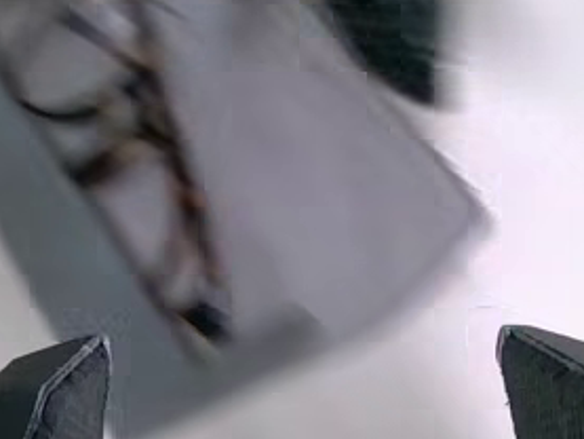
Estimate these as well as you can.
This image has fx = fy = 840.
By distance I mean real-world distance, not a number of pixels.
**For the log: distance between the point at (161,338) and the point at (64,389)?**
They're about 5.4 inches apart.

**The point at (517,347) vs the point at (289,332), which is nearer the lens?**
It looks like the point at (517,347) is nearer.

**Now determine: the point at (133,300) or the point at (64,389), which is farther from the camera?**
Farther: the point at (133,300)

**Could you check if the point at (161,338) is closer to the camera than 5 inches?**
No.

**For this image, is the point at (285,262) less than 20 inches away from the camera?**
Yes.

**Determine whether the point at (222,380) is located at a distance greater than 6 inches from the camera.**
Yes.

